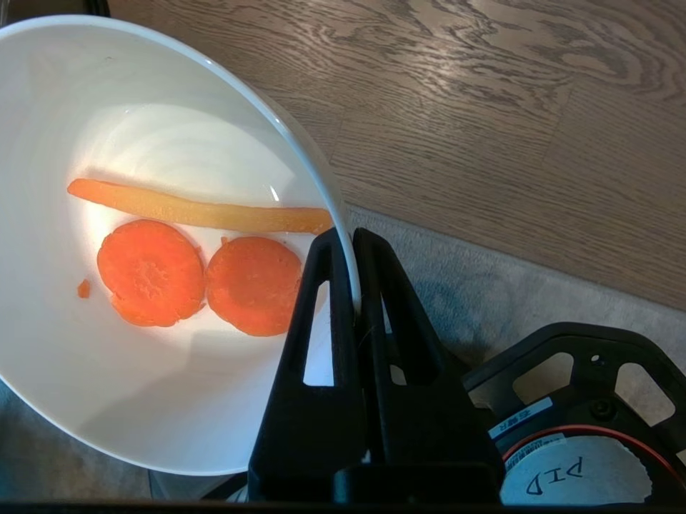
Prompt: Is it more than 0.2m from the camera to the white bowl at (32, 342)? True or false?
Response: false

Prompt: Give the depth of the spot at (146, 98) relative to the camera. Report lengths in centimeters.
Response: ~12.6cm

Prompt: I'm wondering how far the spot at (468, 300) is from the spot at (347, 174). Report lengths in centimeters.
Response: ~28.1cm

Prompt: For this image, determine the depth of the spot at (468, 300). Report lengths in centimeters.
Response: ~75.7cm

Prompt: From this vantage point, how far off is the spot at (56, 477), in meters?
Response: ~0.936m

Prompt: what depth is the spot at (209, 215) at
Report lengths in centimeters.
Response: ~13.4cm

